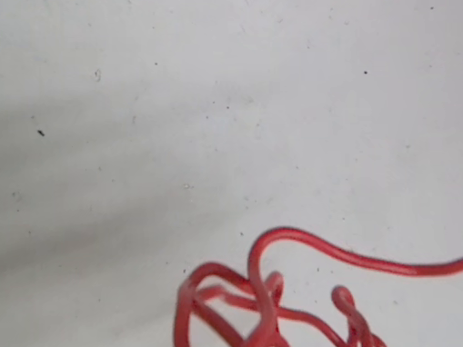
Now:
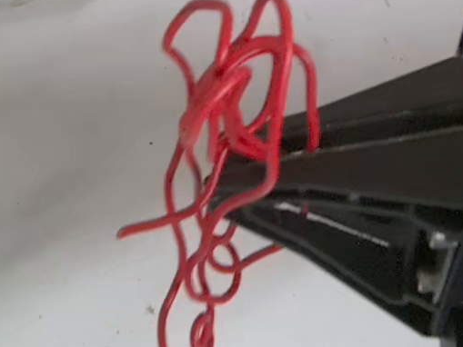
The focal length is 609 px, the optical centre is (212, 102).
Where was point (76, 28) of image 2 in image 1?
out of view
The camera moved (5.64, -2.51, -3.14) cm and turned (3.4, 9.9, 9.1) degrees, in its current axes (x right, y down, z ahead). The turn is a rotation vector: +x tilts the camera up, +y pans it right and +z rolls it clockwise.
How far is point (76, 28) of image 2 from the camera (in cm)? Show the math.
In image 1: out of view, so can't triangulate
Depth ≈ 34.7 cm
